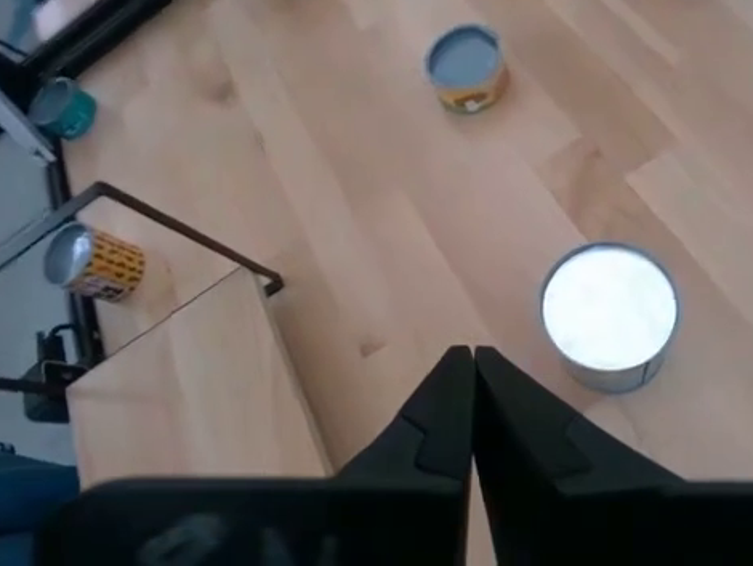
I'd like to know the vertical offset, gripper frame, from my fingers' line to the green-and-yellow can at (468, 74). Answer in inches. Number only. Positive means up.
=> +2.4
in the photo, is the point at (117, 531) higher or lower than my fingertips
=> lower
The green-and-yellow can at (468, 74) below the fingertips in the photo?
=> no
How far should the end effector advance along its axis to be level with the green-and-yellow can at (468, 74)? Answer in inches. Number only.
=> 13.8
